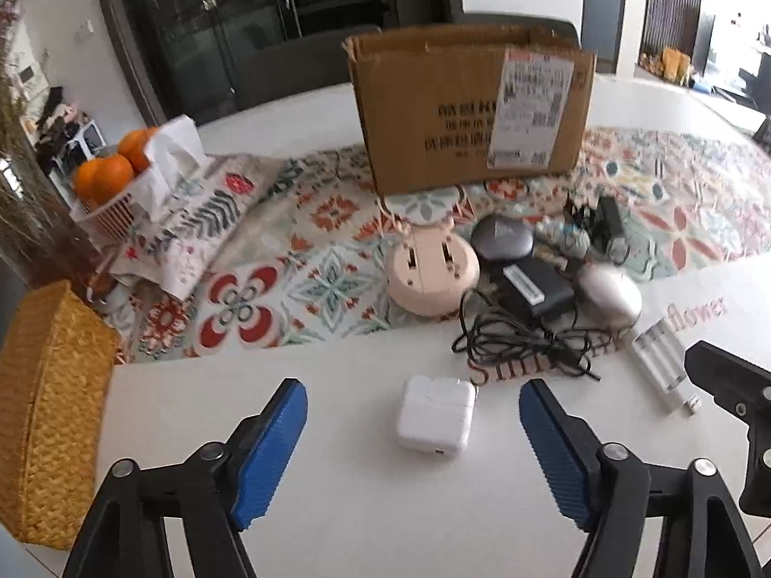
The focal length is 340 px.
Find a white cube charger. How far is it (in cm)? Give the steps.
Location: (436, 407)
Endpoints: (400, 407), (471, 421)
Span in the image = sqrt((471 - 400)^2 + (421 - 407)^2) = 72 px
True span ≈ 4.2 cm
Distance from the camera = focal length * true span / span in the image = 340 * 4.2 / 72 = 19.8 cm
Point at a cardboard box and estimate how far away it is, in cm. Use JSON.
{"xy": [427, 85], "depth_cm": 26.5}
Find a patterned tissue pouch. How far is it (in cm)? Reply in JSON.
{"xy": [170, 249], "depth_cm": 26.5}
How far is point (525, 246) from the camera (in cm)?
26.7
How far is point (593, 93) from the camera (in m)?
0.533
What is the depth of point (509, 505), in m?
0.178
